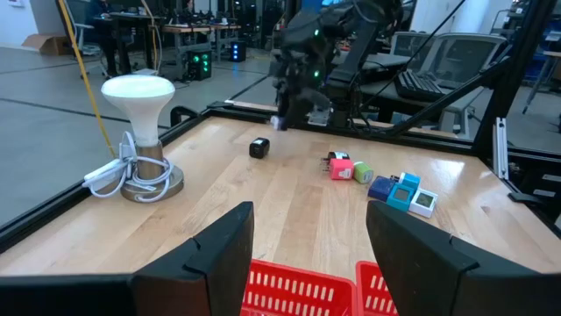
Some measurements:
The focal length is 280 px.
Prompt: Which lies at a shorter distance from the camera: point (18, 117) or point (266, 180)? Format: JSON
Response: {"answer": "point (266, 180)"}

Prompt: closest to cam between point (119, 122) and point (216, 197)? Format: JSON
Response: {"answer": "point (216, 197)"}

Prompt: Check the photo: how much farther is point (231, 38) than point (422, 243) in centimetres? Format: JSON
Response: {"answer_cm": 504.9}

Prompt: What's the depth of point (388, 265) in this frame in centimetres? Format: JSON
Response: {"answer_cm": 8.8}

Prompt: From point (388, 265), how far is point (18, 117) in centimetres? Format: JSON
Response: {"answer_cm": 383.0}

